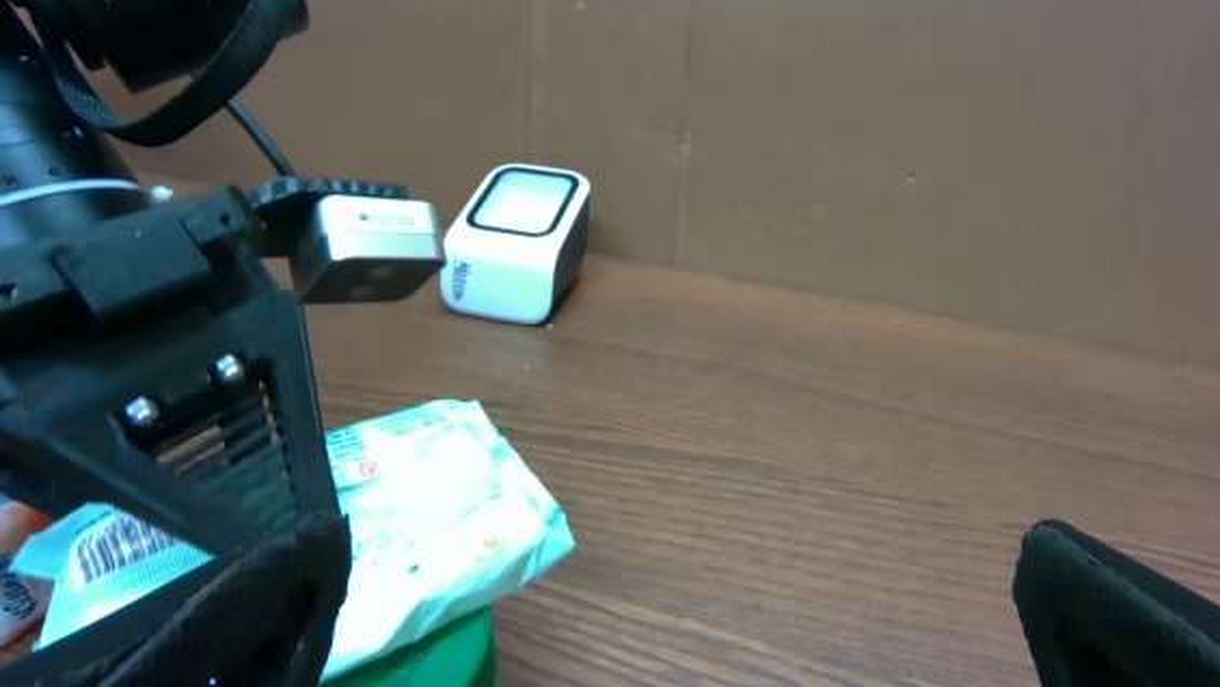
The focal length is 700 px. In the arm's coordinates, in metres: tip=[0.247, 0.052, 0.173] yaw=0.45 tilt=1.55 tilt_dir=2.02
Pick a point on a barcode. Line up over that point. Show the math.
Barcode: at (126, 539)
Where the gripper would land: below the image
Gap right in the image ≈ -0.139 m
Gap up in the image ≈ 0.063 m
Image right, in the arm's axes = (cos(yaw), sin(yaw)) = (cos(0.45), sin(0.45)) = (0.900, 0.435)
Image up, in the arm's axes = (-sin(yaw), cos(yaw)) = (-0.435, 0.900)
Move = gap right × image right + gap up × image up = -0.139 × (0.900, 0.435) + 0.063 × (-0.435, 0.900) = (-0.153, -0.004) m
Target = tip + move = (0.247, 0.052) + (-0.153, -0.004) = (0.094, 0.048) m
Distance to move = √((-0.153)² + (-0.004)²) = 0.153 m
Already lined up (within 0.02 m)? 0.153 ≥ 0.02, so no
